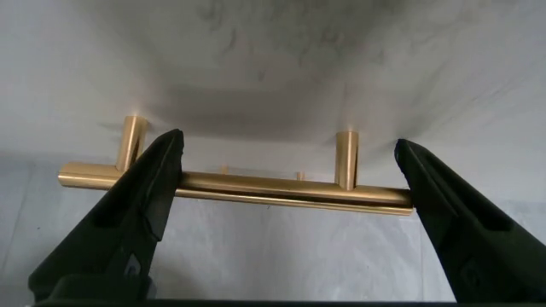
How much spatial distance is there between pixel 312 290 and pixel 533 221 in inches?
16.10

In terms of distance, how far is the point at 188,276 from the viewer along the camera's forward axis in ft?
1.647

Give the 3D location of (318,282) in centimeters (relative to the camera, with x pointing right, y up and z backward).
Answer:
(8.4, -23.4, -49.3)

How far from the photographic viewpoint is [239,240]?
498mm

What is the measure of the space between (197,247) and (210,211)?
2.73 inches

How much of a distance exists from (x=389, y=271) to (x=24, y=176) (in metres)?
0.678

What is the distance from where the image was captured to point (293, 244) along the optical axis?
496mm

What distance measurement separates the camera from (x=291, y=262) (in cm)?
49.5

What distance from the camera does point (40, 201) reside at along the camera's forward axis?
49.3 cm

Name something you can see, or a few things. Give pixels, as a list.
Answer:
- gold handle [256, 189]

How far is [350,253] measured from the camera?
0.493 metres

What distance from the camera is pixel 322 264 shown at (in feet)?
1.620

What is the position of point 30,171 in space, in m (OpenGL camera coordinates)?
(-0.436, -0.036, -0.497)

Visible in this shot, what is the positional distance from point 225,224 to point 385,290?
0.308 m

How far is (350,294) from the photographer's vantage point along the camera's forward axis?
1.612ft
